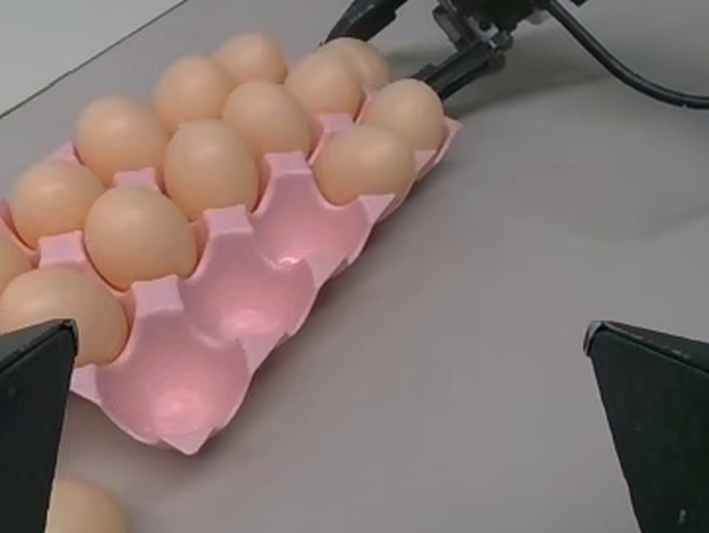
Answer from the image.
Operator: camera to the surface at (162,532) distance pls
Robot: Maybe 232 millimetres.
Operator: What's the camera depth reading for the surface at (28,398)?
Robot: Estimated at 80 millimetres.
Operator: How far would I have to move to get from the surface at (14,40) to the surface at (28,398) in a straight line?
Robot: About 432 millimetres.
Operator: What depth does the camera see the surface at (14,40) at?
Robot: Its depth is about 449 millimetres.
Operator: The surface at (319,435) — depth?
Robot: Around 266 millimetres.
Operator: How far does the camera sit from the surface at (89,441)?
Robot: Somewhere near 254 millimetres.
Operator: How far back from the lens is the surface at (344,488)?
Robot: Close to 252 millimetres.
